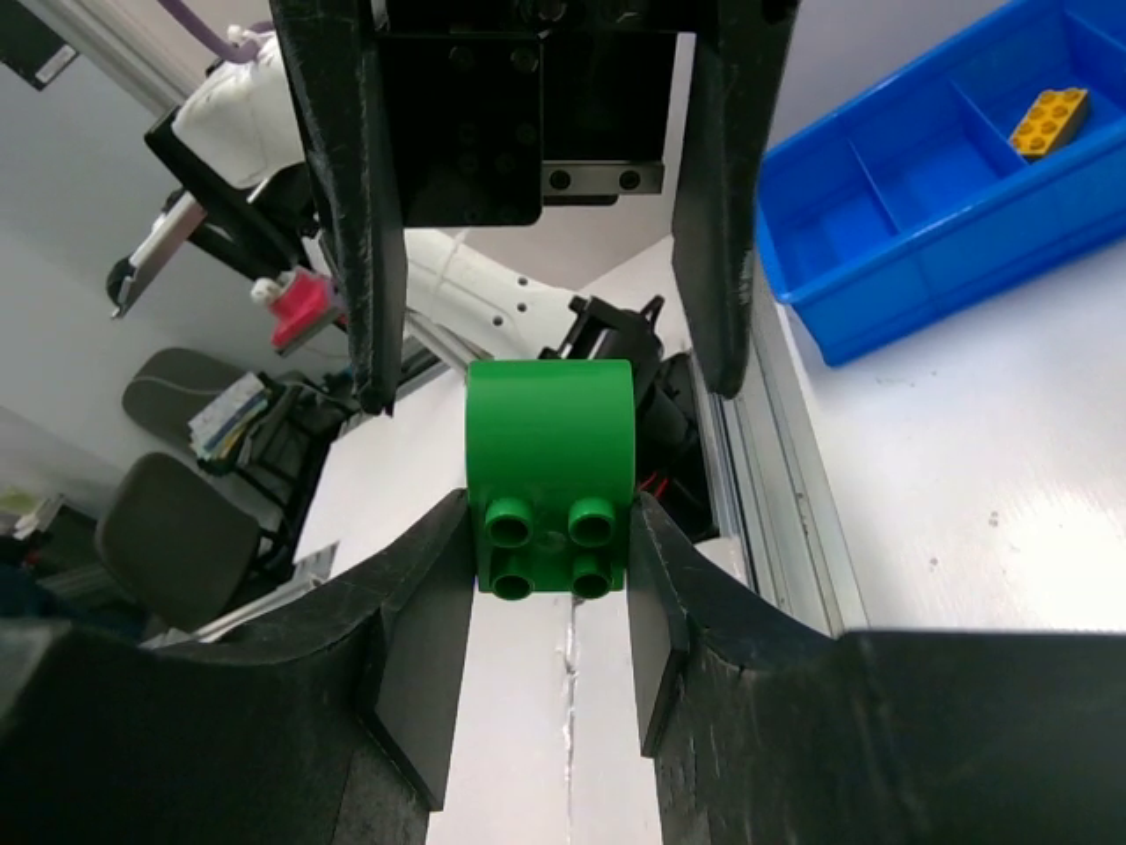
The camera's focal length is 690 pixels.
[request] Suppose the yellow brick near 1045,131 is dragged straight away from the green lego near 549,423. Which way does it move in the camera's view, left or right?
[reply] right
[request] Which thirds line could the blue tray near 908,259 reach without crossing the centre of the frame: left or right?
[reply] right
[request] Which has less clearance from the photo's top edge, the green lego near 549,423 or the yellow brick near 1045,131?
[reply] the yellow brick
